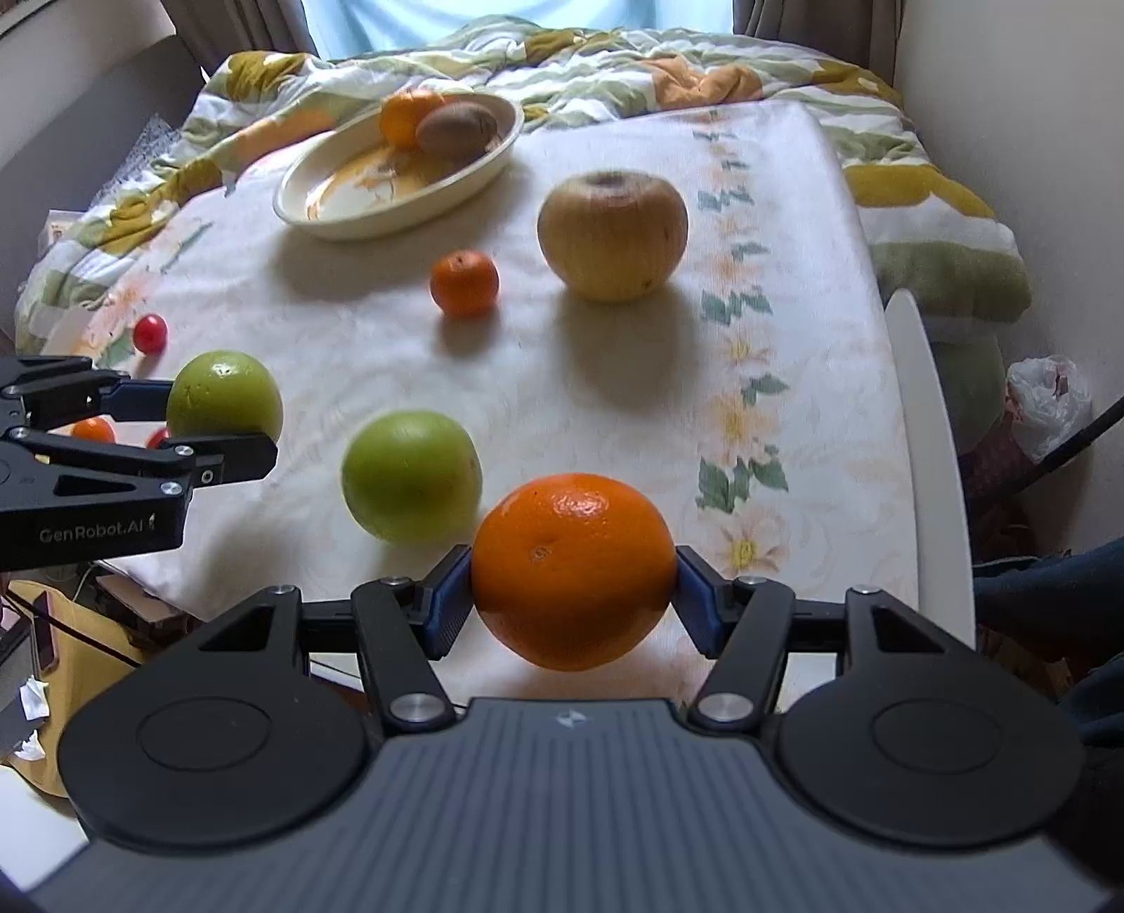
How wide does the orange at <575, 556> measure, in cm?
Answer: about 4.9 centimeters
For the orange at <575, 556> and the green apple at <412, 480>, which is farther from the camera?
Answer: the green apple
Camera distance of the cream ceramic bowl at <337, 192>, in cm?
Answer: about 35.1 centimeters
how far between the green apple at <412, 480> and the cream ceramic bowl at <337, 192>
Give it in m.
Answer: about 0.303 meters
